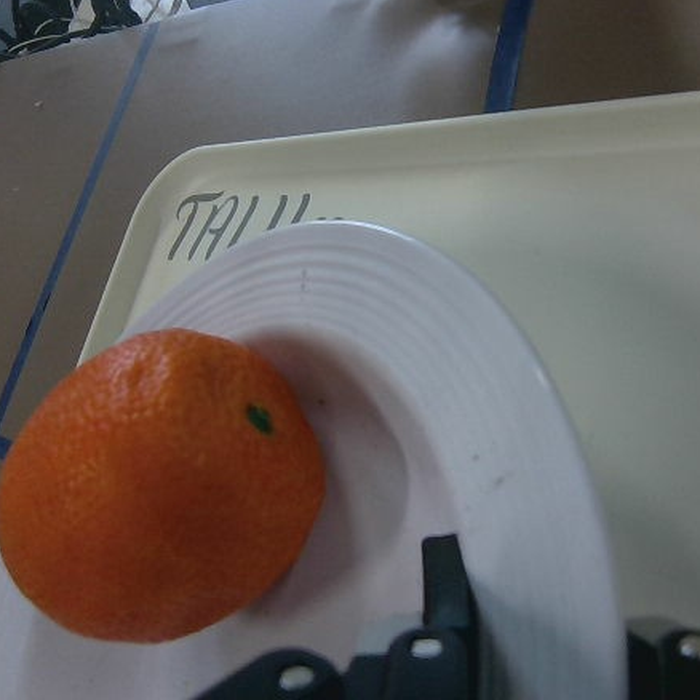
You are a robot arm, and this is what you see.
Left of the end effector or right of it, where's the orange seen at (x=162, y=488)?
Left.

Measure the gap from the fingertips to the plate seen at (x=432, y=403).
4.7 cm.

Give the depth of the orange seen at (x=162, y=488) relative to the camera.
15.8 cm.

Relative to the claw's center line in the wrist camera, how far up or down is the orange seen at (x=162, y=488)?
Up 2.2 cm.

